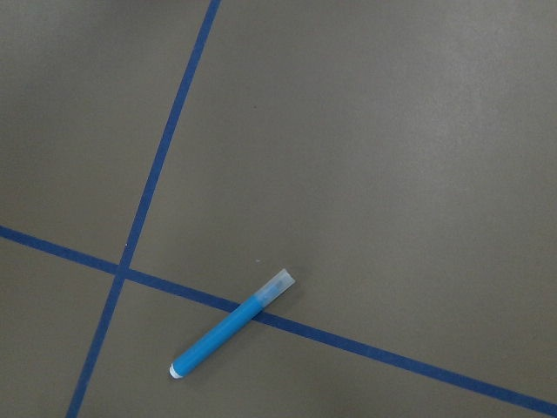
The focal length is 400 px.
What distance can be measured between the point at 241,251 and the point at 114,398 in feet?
0.56

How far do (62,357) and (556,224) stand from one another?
0.45 meters

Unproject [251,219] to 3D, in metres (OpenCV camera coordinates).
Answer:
(-0.025, 0.011, 0.369)

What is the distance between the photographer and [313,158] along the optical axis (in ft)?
1.22

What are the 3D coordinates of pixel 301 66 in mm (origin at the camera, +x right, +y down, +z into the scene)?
(22, -136, 389)

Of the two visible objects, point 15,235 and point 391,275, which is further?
point 15,235

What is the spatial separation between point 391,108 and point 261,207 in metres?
0.15

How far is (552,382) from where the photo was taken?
12.84 inches

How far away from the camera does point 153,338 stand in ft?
1.18

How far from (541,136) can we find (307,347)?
0.918 feet

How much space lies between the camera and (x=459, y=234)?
0.35 m

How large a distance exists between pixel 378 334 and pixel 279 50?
0.918ft

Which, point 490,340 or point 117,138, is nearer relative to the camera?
point 490,340

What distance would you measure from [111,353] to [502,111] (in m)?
0.42

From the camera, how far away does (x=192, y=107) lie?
39.2cm

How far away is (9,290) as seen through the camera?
37.9 cm

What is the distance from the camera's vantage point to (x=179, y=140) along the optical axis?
388mm

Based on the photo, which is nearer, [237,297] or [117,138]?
[237,297]

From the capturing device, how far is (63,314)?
14.59 inches

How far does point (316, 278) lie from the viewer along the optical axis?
356 mm

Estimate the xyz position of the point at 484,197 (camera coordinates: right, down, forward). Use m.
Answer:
(0.181, -0.009, 0.354)
